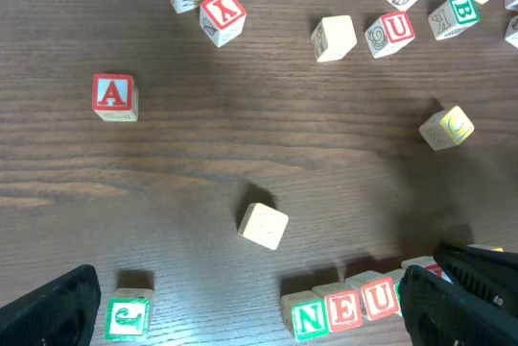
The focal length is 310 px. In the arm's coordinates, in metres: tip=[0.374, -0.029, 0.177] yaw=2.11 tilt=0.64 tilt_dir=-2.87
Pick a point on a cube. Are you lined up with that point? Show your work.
Cube: pixel (115, 96)
Spot straight below the gripper: (204, 243)
Offset right in the image ~ -0.075 m
Offset up in the image ~ 0.116 m
Image right, in the arm's axes = (cos(yaw), sin(yaw)) = (cos(2.11), sin(2.11)) = (-0.513, 0.858)
Image up, in the arm's axes = (-sin(yaw), cos(yaw)) = (-0.858, -0.513)
Move = offset right * image right + offset up * image up = -0.075 * (-0.513, 0.858) + 0.116 * (-0.858, -0.513) = (-0.061, -0.124) m
New position = tip + move = (0.374, -0.029) + (-0.061, -0.124) = (0.313, -0.153) m
Distance to move = sqrt((-0.061)**2 + (-0.124)**2) = 0.138 m
Lined up (within 0.02 m)? 0.138 >= 0.02, so no
